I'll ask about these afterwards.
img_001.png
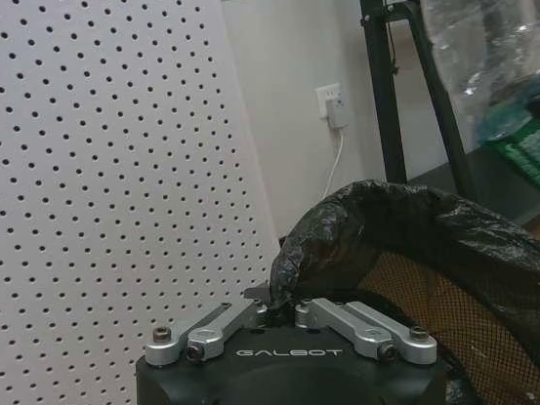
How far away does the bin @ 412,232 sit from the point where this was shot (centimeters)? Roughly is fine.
29 cm
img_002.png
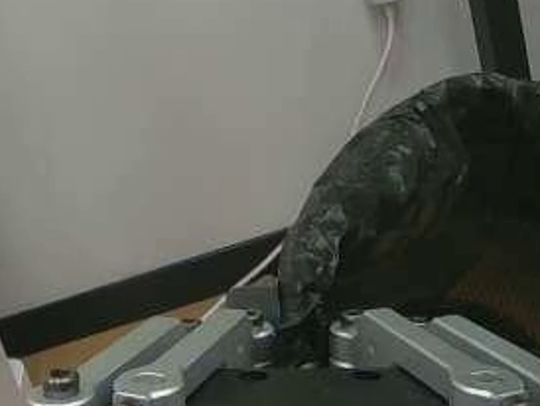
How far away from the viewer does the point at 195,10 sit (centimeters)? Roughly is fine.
92 cm
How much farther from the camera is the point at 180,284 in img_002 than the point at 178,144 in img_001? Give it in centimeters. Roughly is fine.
63 cm
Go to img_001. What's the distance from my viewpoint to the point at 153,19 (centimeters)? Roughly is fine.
35 cm
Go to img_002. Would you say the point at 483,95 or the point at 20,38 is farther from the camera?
the point at 20,38
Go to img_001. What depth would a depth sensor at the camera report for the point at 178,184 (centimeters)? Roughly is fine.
39 cm
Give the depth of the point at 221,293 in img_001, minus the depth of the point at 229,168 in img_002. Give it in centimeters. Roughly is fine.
-56 cm
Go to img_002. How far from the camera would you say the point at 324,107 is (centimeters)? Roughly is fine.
99 cm
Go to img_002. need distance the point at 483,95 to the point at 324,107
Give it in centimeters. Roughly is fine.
72 cm
